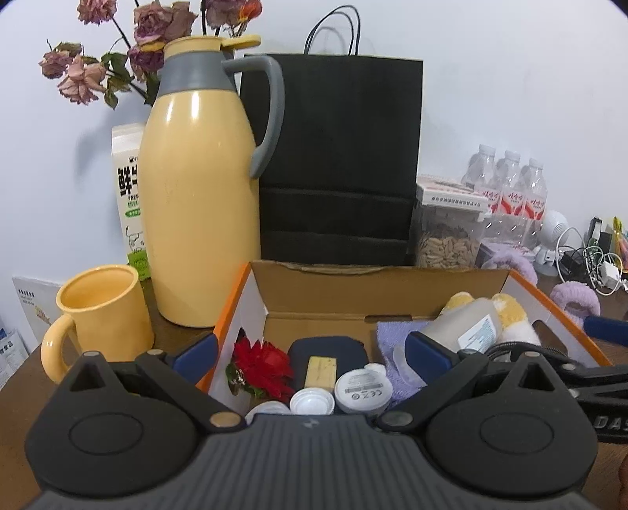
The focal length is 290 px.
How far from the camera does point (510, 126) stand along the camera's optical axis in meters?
0.43

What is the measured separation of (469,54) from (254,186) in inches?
18.56

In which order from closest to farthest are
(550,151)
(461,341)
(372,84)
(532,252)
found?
(461,341)
(372,84)
(532,252)
(550,151)

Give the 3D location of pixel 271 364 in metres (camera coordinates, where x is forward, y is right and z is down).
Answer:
(0.197, -0.029, 0.072)

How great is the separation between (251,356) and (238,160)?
0.18 metres

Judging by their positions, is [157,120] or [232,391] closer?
[232,391]

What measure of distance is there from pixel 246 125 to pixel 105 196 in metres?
0.46

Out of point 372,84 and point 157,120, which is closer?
point 157,120

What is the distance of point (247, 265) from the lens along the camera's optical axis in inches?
11.48

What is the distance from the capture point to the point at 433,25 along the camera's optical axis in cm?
36.4

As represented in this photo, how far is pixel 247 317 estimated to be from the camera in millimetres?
259

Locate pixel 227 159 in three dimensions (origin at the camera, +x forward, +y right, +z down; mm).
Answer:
(256, -80, -97)

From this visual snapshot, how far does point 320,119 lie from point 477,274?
11.23 inches

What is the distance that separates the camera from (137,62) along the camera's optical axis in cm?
24.7

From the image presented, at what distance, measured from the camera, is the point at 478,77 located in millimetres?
398

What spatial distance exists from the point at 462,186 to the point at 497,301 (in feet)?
0.67

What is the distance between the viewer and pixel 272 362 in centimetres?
19.8

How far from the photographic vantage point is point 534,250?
49.6cm

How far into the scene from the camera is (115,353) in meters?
0.22

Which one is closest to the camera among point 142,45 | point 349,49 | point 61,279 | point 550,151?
point 142,45

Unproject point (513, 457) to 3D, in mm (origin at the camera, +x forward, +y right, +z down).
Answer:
(38, 40, 39)

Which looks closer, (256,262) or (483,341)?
(483,341)
